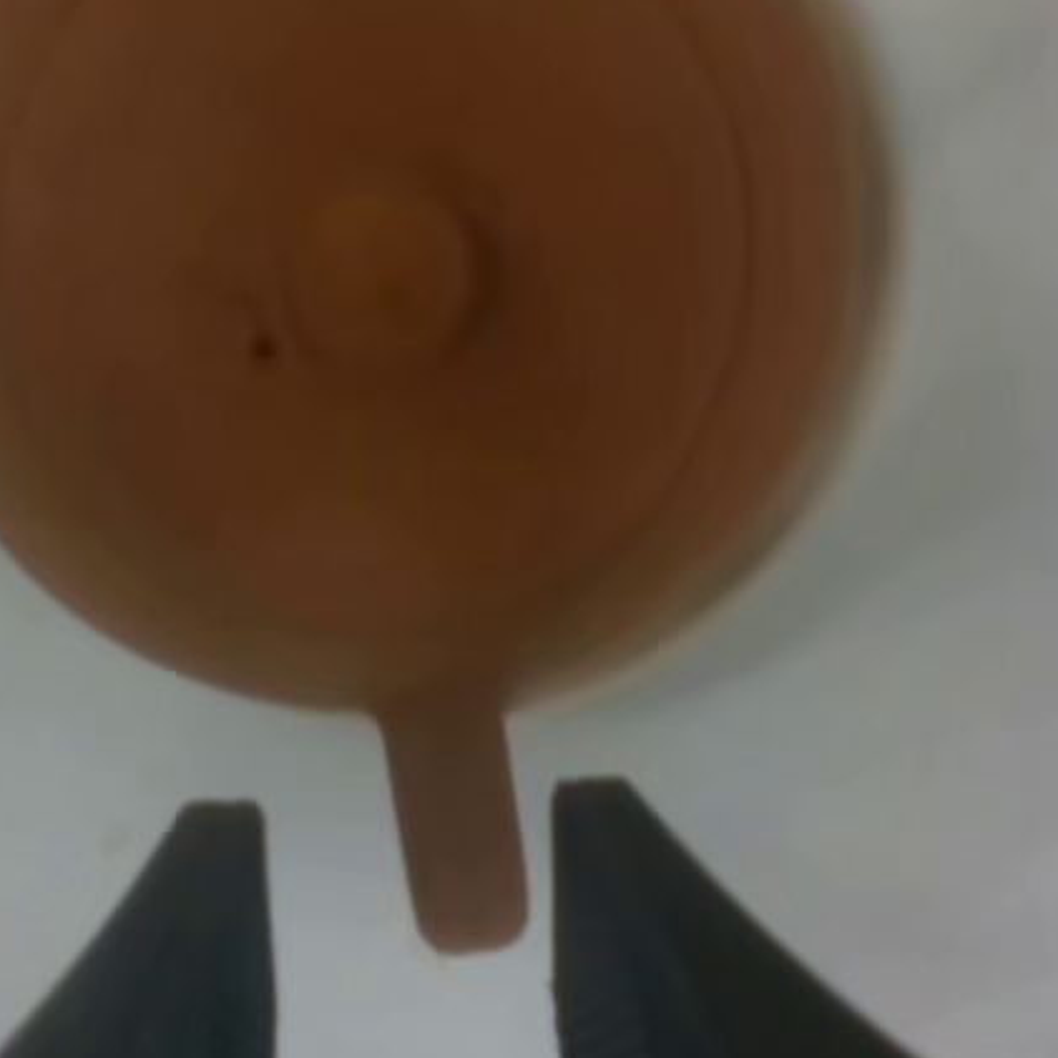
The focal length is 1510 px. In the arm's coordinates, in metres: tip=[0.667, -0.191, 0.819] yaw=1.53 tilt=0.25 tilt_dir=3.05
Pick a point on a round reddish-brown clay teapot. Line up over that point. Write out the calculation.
Round reddish-brown clay teapot: pixel (277, 199)
Where the gripper would land: (361, 655)
Gap right in the picture ≈ -0.009 m
Gap up in the picture ≈ 0.054 m
Picture right, in the arm's axes = (cos(yaw), sin(yaw)) = (cos(1.53), sin(1.53)) = (0.041, 0.999)
Picture up, in the arm's axes = (-sin(yaw), cos(yaw)) = (-0.999, 0.041)
Move = gap right * picture right + gap up * picture up = -0.009 * (0.041, 0.999) + 0.054 * (-0.999, 0.041) = (-0.054, -0.007) m
New position = tip + move = (0.667, -0.191) + (-0.054, -0.007) = (0.613, -0.198) m
Distance to move = sqrt((-0.054)^2 + (-0.007)^2) = 0.054 m
Lined up to begin with (within 0.02 m)? 0.054 >= 0.02, so no
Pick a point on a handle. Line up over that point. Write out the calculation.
Handle: pixel (446, 740)
Where the gripper would land: (361, 655)
Gap right in the picture ≈ 0.010 m
Gap up in the picture ≈ -0.012 m
Picture right, in the arm's axes = (cos(yaw), sin(yaw)) = (cos(1.53), sin(1.53)) = (0.041, 0.999)
Picture up, in the arm's axes = (-sin(yaw), cos(yaw)) = (-0.999, 0.041)
Move = gap right * picture right + gap up * picture up = 0.010 * (0.041, 0.999) + (-0.012) * (-0.999, 0.041) = (0.012, 0.009) m
New position = tip + move = (0.667, -0.191) + (0.012, 0.009) = (0.679, -0.182) m
Distance to move = sqrt(0.012^2 + 0.009^2) = 0.015 m
Lined up to begin with (within 0.02 m)? 0.015 < 0.02, so yes
